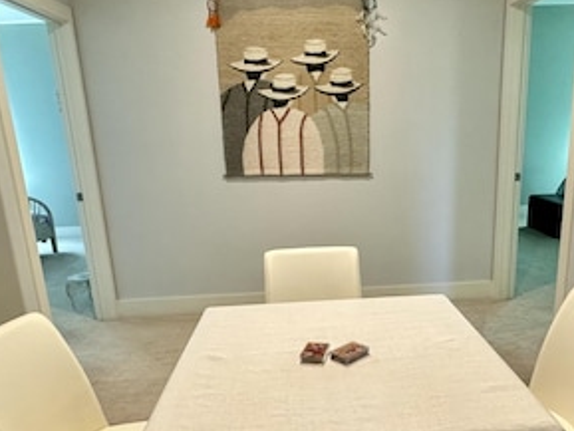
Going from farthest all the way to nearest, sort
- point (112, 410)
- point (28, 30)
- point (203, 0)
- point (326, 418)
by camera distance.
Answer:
1. point (28, 30)
2. point (203, 0)
3. point (112, 410)
4. point (326, 418)

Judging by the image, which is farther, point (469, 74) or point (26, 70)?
point (26, 70)

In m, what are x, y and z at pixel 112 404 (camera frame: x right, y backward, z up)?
(-0.85, -2.44, -0.94)

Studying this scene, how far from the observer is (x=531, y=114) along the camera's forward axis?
5.98m

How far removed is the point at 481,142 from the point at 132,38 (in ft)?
7.80

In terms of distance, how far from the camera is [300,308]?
1.61m

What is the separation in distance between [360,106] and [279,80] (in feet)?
1.81

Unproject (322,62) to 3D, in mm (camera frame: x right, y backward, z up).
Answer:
(248, -3341, 947)

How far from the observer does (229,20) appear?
10.9 feet

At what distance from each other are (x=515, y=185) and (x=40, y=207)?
4734 millimetres

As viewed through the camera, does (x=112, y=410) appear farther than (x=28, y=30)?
No

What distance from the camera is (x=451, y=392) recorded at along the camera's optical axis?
40.3 inches

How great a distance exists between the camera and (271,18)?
332cm

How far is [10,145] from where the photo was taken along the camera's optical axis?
2.54 meters

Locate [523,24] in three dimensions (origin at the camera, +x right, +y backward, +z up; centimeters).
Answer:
(150, -323, 117)

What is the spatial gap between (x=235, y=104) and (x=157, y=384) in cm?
182

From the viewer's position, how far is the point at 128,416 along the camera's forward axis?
2.33 metres

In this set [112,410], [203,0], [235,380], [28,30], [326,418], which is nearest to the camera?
[326,418]

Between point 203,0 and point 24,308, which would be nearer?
point 24,308

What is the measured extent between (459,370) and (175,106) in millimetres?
2788

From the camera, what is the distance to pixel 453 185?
3.49 m

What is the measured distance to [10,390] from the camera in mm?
1217

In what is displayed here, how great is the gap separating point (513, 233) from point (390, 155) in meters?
1.05
